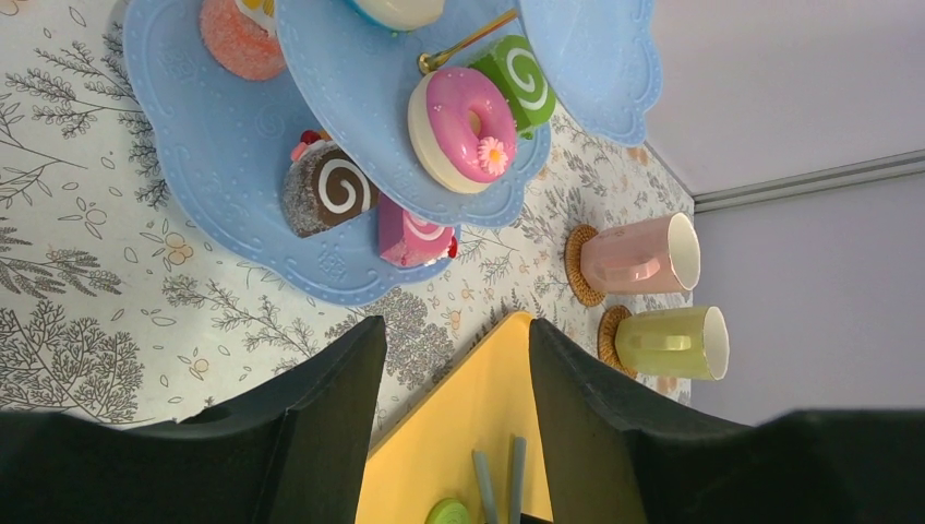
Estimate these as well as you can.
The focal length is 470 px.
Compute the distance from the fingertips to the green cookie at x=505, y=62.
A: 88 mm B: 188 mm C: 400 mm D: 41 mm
B: 188 mm
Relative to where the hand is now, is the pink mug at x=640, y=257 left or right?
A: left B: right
B: right
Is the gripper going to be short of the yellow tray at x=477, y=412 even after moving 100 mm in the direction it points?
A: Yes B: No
B: No
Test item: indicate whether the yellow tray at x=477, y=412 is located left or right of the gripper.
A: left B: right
B: right
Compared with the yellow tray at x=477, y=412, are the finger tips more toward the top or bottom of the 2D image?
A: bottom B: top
B: top
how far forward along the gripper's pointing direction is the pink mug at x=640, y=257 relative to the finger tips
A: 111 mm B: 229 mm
B: 229 mm
